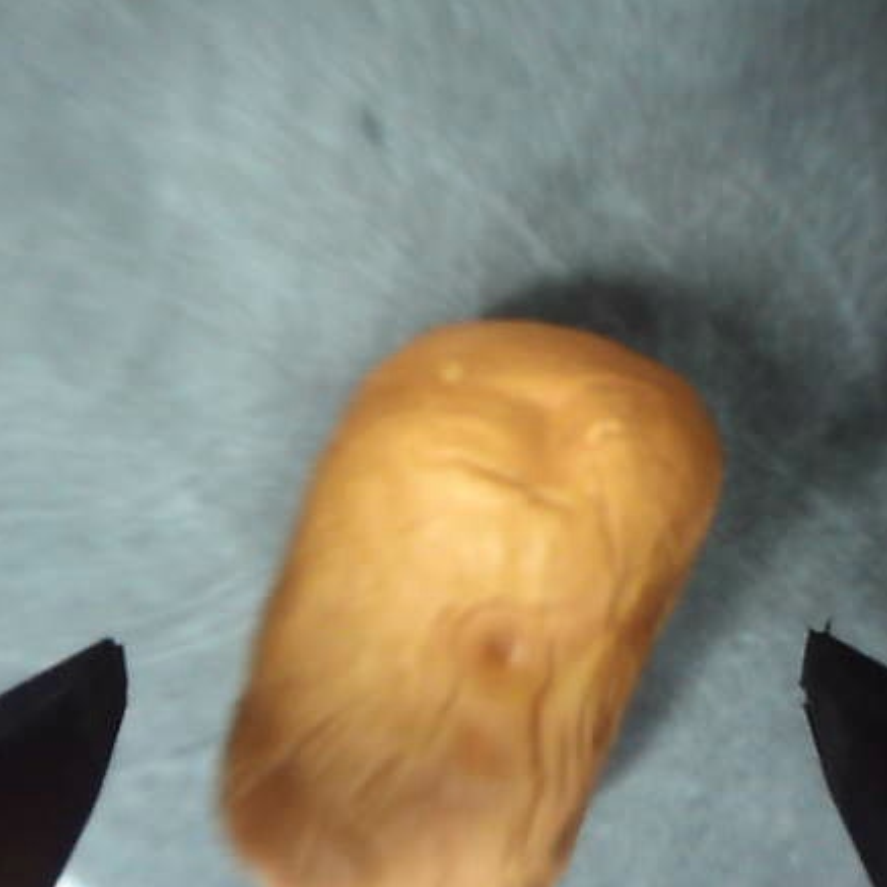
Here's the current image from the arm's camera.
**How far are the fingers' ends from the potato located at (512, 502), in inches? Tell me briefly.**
Estimated at 1.4 in.

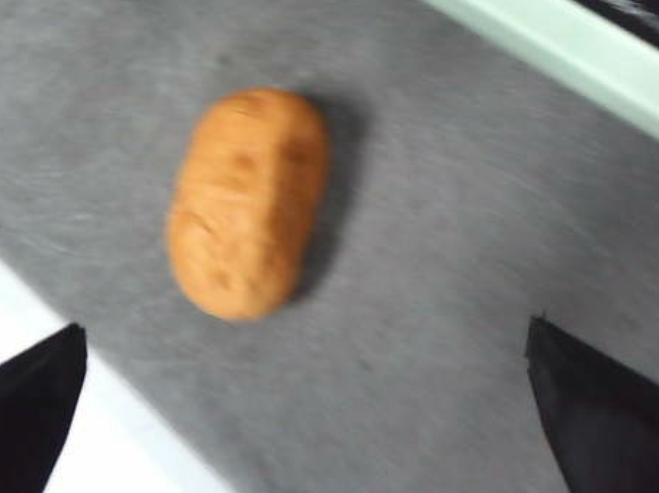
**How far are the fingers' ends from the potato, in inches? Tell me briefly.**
Estimated at 4.8 in.

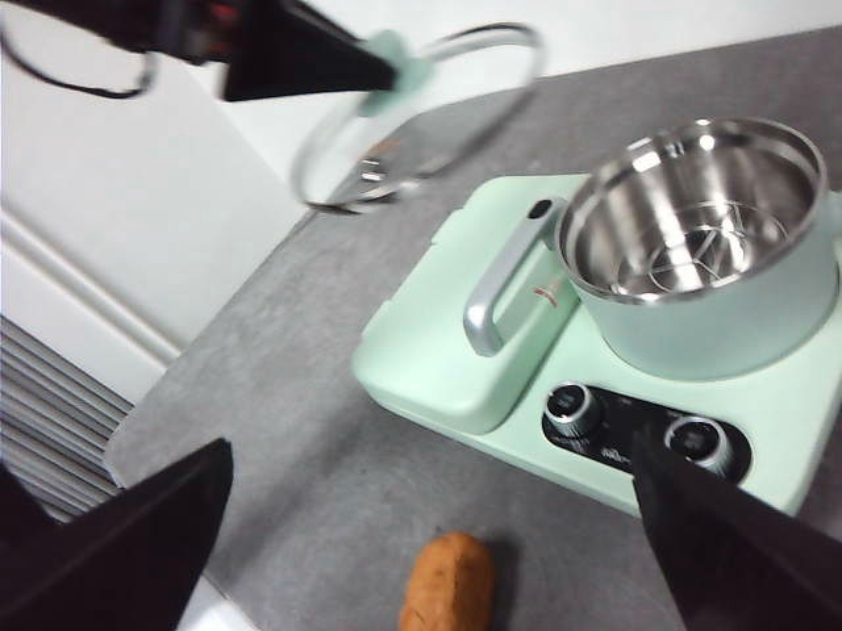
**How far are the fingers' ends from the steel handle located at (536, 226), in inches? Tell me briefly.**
Estimated at 13.5 in.

